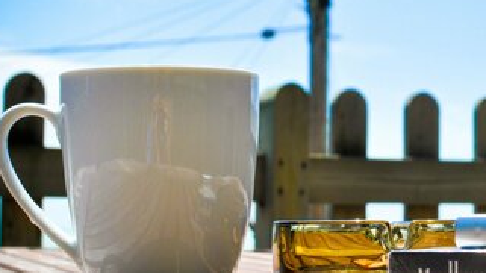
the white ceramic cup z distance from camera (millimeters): 627
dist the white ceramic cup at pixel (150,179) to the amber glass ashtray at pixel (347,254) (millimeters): 82
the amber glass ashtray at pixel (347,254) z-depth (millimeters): 637
